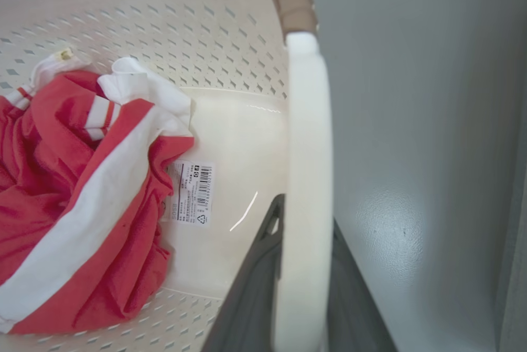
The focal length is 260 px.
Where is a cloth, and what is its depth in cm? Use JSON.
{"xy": [61, 190], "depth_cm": 16.7}
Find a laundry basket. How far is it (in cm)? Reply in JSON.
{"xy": [207, 37], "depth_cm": 16.1}
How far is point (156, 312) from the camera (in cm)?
19.7
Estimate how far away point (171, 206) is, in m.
0.23
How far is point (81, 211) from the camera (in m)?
0.15
